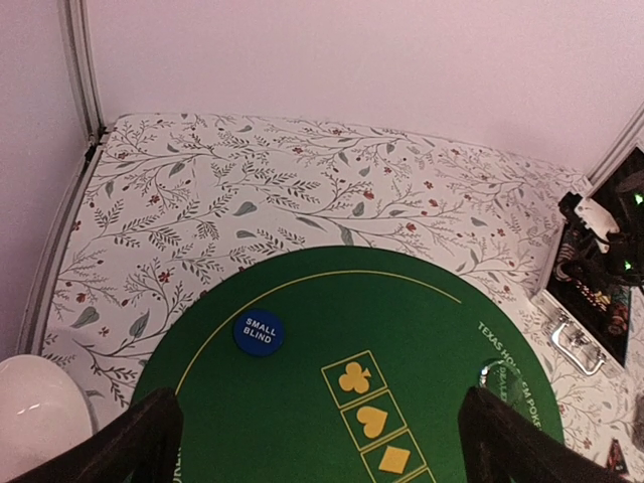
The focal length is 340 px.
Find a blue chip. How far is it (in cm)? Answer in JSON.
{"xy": [258, 331], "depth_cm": 32.0}
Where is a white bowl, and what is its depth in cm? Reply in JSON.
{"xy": [45, 420], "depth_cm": 20.3}
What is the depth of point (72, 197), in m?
0.40
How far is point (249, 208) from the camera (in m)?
0.42
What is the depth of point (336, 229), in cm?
42.4
